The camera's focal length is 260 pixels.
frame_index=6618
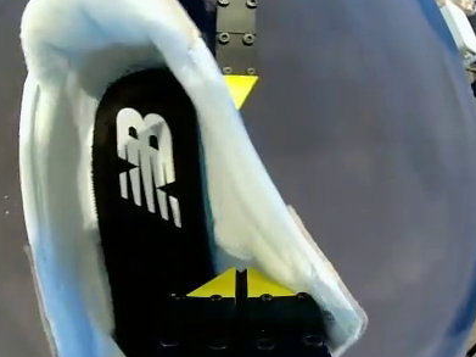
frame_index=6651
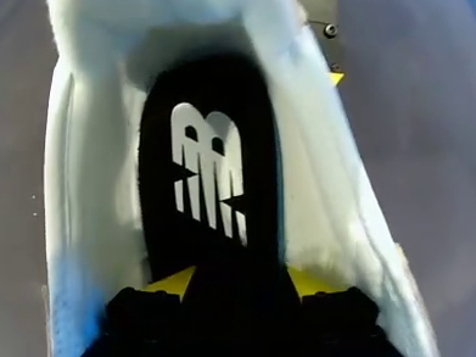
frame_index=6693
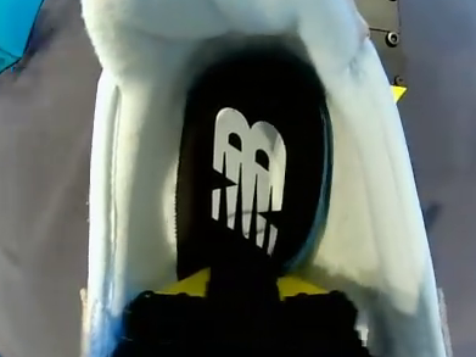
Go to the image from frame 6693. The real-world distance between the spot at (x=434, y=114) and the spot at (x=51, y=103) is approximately eleven inches.
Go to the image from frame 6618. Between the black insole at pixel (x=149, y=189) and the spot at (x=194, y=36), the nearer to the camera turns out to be the spot at (x=194, y=36).
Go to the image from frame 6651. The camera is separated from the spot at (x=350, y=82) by six inches.
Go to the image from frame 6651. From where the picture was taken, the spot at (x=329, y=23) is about three inches away.
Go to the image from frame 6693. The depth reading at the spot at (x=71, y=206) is six inches.
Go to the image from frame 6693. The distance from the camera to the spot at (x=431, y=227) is five inches.
